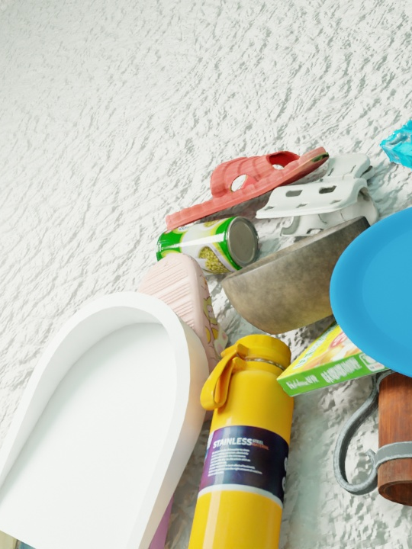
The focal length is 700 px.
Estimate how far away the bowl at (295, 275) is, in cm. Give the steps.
Endpoints: (225, 293), (369, 224)
Real size ≈ 16.3 cm
Size in the image = √((369 - 225)² + (293 - 224)²) = 160 px
Distance from the camera = focal length × real size / size in the image = 700 × 16.3 / 160 = 71.3 cm
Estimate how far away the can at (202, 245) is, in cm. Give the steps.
Endpoints: (156, 257), (258, 239)
Real size ≈ 13.1 cm
Size in the image = √((258 - 156)² + (257 - 239)²) = 104 px
Distance from the camera = focal length × real size / size in the image = 700 × 13.1 / 104 = 88.2 cm
